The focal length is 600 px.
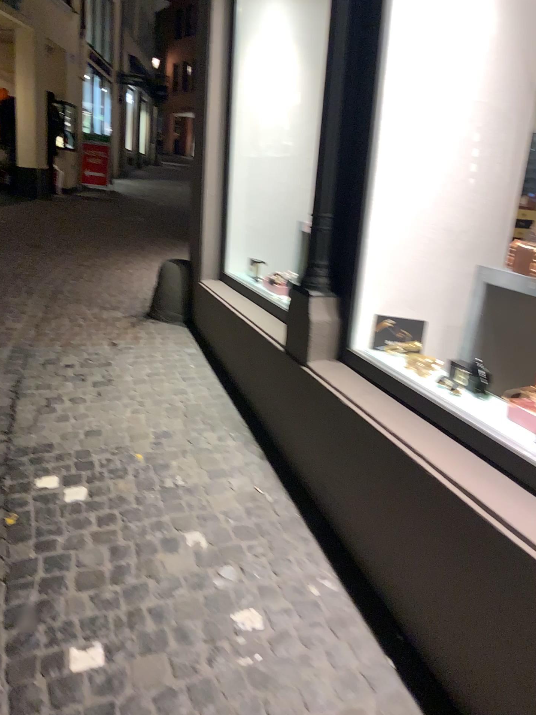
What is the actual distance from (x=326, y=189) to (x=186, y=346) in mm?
1995

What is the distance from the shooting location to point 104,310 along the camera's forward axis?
14.9 ft

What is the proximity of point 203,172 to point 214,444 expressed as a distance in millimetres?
2139

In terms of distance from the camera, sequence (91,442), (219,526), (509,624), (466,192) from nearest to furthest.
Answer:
(509,624), (219,526), (466,192), (91,442)

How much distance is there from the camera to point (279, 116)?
13.5 ft

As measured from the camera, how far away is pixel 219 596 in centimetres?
190

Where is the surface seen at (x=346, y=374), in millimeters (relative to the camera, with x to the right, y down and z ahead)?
(318, 71, 2420)

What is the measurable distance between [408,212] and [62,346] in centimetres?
247

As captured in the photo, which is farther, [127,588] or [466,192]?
[466,192]

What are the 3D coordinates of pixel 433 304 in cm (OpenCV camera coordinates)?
(71, -23, 257)

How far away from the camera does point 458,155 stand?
239 centimetres

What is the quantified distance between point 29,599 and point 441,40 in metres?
2.46

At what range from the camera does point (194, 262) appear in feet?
14.5

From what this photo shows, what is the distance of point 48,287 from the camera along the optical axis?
4853 mm

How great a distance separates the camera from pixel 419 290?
2541 mm

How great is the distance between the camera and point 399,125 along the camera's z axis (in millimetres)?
2279

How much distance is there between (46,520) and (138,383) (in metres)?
1.38

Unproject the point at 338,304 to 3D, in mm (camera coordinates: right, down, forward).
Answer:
(293, -221, 2494)

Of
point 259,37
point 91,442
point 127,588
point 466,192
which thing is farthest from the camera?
point 259,37

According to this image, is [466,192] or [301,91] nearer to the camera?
[466,192]

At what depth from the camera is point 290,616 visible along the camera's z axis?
184 centimetres

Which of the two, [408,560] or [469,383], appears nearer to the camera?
[408,560]

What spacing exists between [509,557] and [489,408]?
681mm
